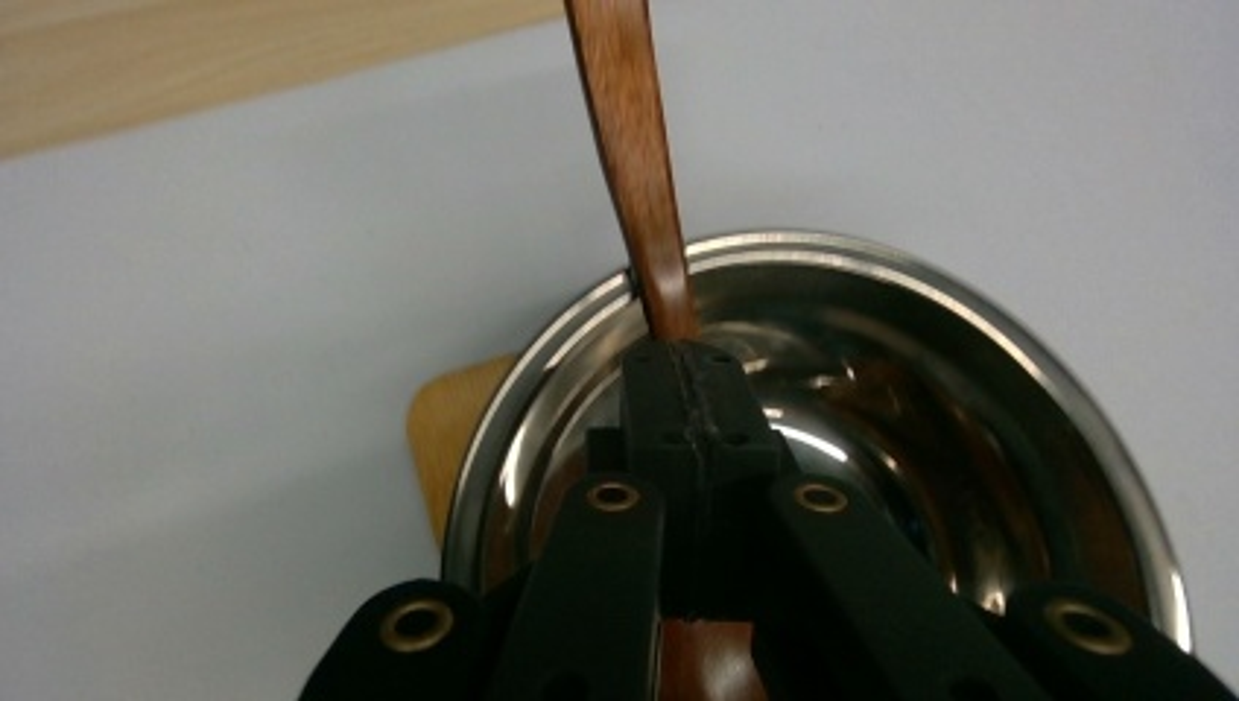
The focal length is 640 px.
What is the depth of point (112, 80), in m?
0.218
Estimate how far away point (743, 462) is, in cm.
7.9
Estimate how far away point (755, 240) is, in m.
0.136
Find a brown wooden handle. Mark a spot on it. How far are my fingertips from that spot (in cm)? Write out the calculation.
Where the fingertips would meet: pixel (673, 392), depth ≈ 11.4 cm
Brown wooden handle: pixel (629, 115), depth ≈ 9.9 cm
Ahead = object depth − fingertip depth = 9.9 − 11.4 = -1.5 cm
Right of the fingertips ≈ -0.8 cm
Down from the fingertips ≈ -4.4 cm
Total distance = √(ahead² + right² + down²) = √((-1.5)² + (-0.8)² + (-4.4)²) = 4.7 cm
